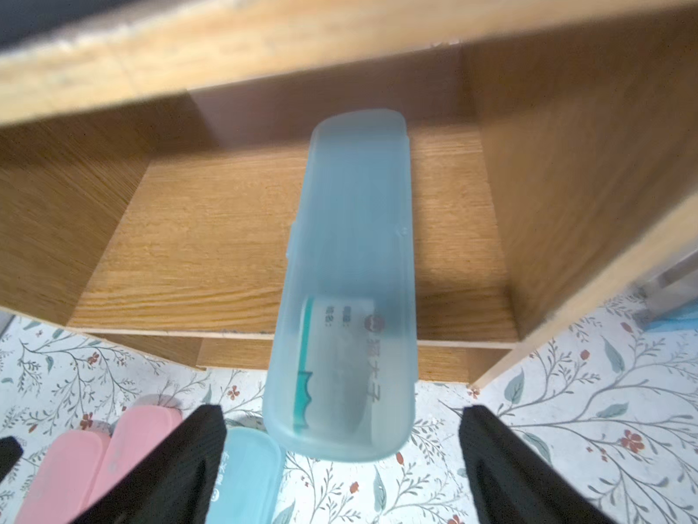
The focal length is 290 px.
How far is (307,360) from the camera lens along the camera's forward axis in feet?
0.476

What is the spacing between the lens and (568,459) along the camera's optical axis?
267 mm

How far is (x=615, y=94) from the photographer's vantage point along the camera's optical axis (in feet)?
0.256

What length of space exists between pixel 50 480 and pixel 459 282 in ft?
1.572

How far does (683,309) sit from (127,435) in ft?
1.848

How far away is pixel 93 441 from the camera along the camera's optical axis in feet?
1.106

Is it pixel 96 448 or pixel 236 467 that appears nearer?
pixel 236 467

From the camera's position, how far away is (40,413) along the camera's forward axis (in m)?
0.382

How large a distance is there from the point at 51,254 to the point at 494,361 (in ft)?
1.042

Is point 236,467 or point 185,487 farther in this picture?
point 236,467

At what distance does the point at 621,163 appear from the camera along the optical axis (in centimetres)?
7.9

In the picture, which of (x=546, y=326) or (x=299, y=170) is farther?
(x=299, y=170)

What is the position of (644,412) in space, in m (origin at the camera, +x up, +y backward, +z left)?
(-0.126, -0.273, -0.266)

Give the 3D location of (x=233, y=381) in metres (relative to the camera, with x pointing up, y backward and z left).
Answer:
(-0.135, -0.354, 0.142)

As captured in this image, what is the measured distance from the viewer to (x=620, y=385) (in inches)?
11.23

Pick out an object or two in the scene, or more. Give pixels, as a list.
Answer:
- teal case (352, 282)

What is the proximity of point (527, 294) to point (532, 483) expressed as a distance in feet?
0.298

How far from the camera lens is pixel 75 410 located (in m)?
0.376
